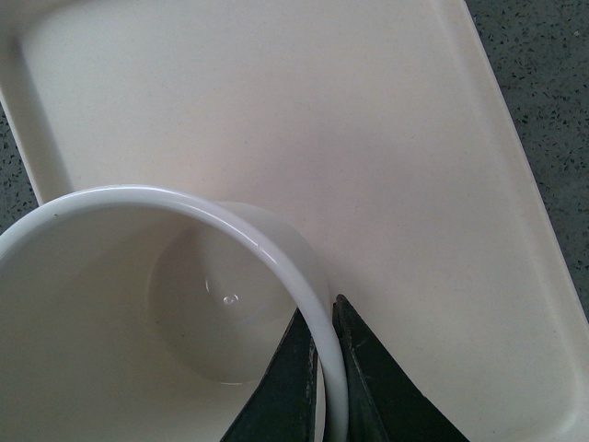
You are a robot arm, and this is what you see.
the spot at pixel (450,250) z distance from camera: 18.6 centimeters
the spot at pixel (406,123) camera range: 18.6 centimeters
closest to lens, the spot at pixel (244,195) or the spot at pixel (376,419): the spot at pixel (376,419)
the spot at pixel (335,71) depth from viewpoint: 18.4 centimeters
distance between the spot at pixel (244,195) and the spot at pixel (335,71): 7.8 centimeters
